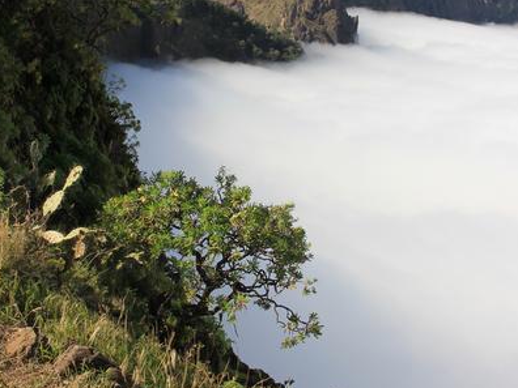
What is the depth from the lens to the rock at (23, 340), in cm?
553.5
